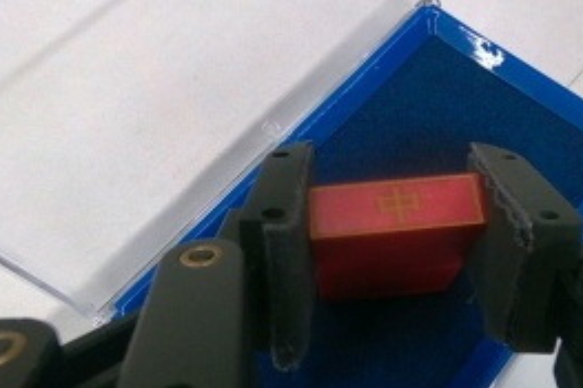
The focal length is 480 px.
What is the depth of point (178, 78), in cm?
16.2
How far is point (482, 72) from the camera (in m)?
0.146
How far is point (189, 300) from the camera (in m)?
0.067
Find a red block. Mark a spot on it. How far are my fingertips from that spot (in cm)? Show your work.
Where the fingertips would meet: pixel (378, 209), depth ≈ 10.8 cm
Red block: pixel (397, 229), depth ≈ 9.5 cm
Ahead = object depth - fingertip depth = 9.5 - 10.8 = -1.3 cm
Right of the fingertips ≈ 0.3 cm
Down from the fingertips ≈ 0.4 cm
Straight-line distance = √(ahead² + right² + down²) = √((-1.3)² + 0.3² + 0.4²) = 1.4 cm
